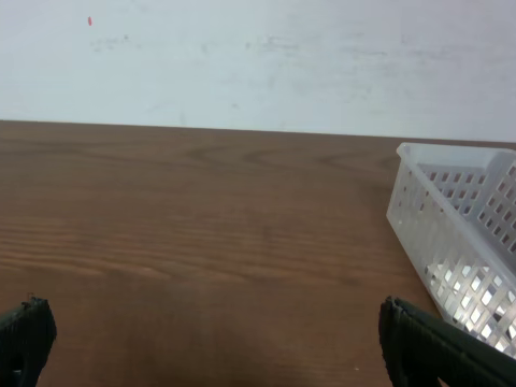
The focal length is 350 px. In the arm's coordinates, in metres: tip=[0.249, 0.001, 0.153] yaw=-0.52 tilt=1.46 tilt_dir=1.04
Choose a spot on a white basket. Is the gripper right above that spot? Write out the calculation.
White basket: at (471, 211)
Where the gripper would land: below the image
Offset right in the image ≈ 0.310 m
Offset up in the image ≈ 0.266 m
Image right, in the arm's axes = (cos(yaw), sin(yaw)) = (cos(-0.52), sin(-0.52)) = (0.868, -0.497)
Image up, in the arm's axes = (-sin(yaw), cos(yaw)) = (0.497, 0.868)
Move = offset right · image right + offset up · image up = 0.310 · (0.868, -0.497) + 0.266 · (0.497, 0.868) = (0.401, 0.077) m
Goal = tip + move = (0.249, 0.001) + (0.401, 0.077) = (0.650, 0.078) m
Length of the move = √(0.401² + 0.077²) = 0.408 m
Lined up (within 0.02 m)? 0.408 ≥ 0.02, so no
